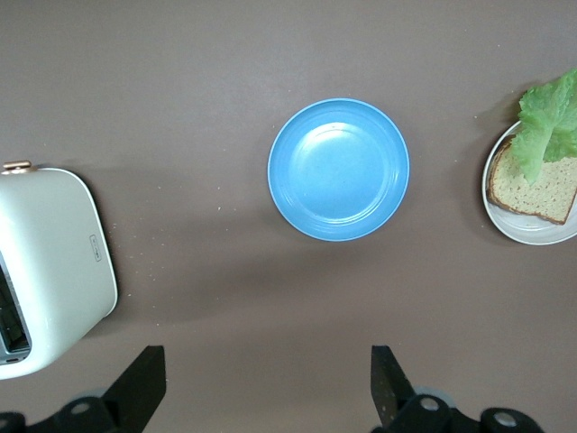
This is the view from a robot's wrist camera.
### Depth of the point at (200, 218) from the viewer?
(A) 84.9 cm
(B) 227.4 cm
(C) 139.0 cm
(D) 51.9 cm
D

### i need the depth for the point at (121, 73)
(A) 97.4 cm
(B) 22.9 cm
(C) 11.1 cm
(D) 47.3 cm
D

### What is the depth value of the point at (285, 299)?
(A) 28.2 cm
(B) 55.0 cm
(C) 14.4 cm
B

